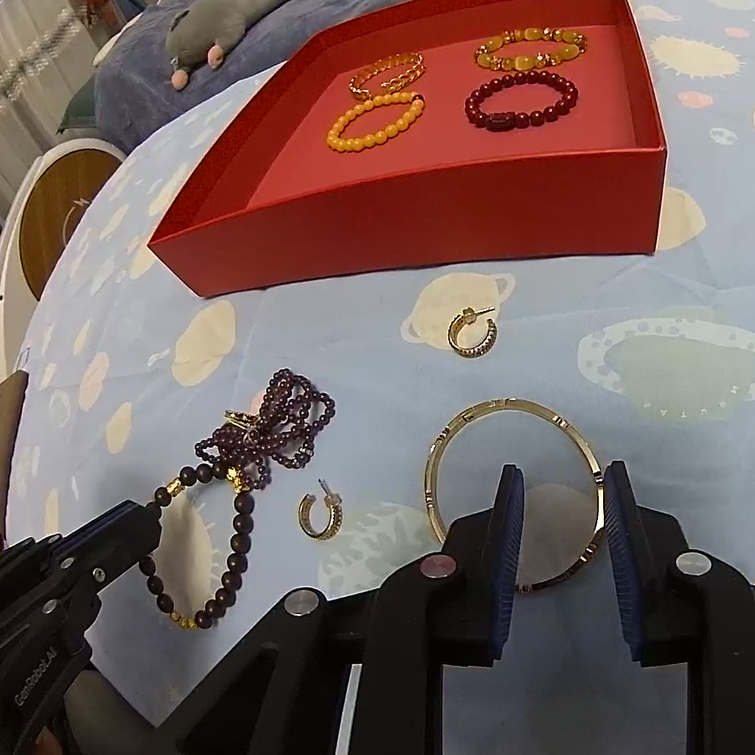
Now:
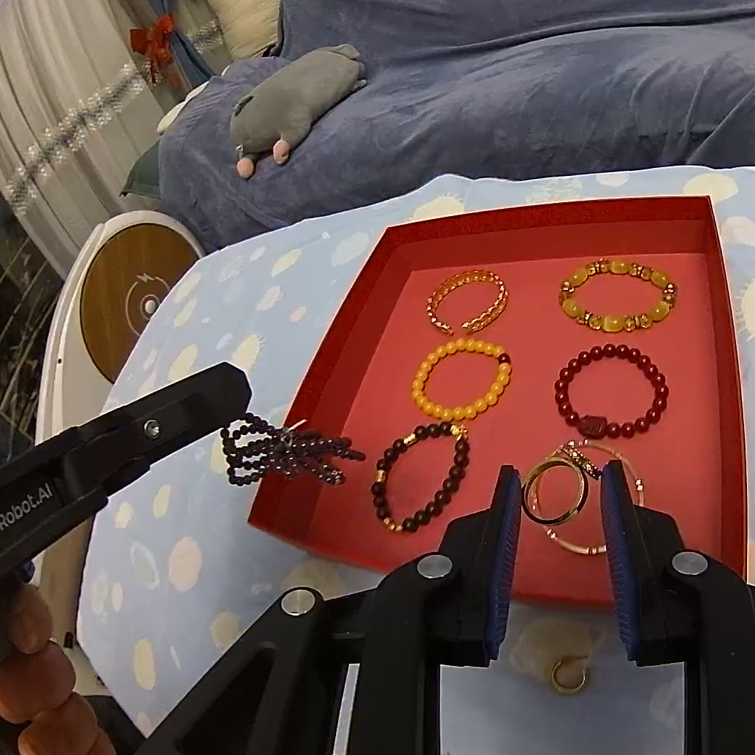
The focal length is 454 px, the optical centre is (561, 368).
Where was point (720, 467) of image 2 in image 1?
[634, 138]
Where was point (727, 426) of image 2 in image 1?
[635, 92]
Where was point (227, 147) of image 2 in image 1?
[162, 64]
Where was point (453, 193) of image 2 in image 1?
hidden
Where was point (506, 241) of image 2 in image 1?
[427, 27]
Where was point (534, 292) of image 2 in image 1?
[451, 60]
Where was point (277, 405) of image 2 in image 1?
hidden
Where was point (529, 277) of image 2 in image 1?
[447, 53]
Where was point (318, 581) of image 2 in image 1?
[212, 322]
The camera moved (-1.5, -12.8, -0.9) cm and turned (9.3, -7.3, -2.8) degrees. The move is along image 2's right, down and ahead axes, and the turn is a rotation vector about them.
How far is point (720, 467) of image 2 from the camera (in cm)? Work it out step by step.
Same point in image 1: (634, 138)
Lens distortion: too large to triangulate
Depth ≈ 21.8 cm
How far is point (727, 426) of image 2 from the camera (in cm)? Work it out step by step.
Same point in image 1: (635, 92)
Lens distortion: too large to triangulate
Depth ≈ 20.9 cm
